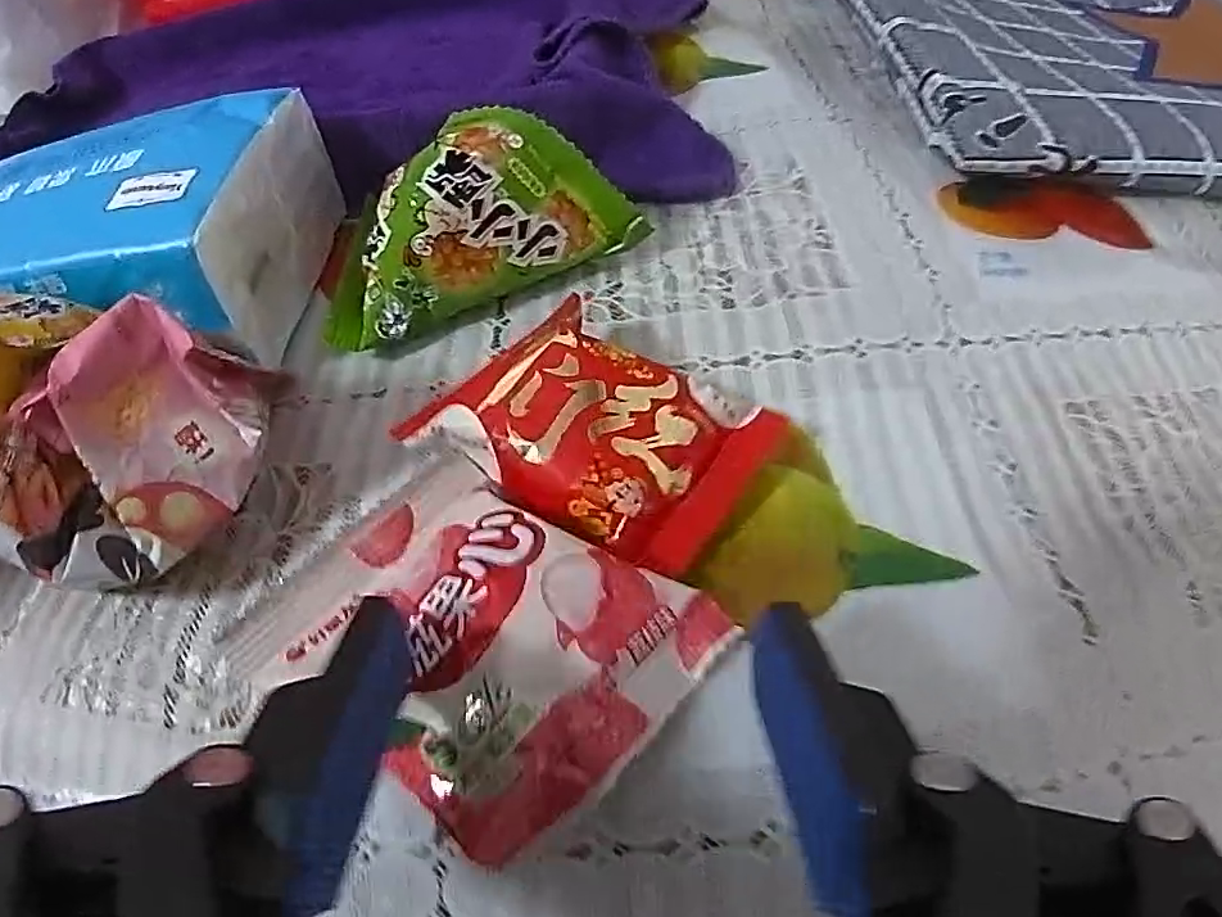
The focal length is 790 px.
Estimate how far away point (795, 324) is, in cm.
20.3
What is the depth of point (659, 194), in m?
0.25
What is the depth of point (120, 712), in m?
0.14
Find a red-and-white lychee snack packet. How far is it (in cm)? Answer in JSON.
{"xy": [553, 656], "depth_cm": 13.3}
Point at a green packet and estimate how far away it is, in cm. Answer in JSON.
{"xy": [503, 204], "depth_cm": 20.2}
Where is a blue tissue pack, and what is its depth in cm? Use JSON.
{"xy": [212, 204], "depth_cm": 18.0}
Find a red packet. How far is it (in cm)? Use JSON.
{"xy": [597, 437], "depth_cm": 16.2}
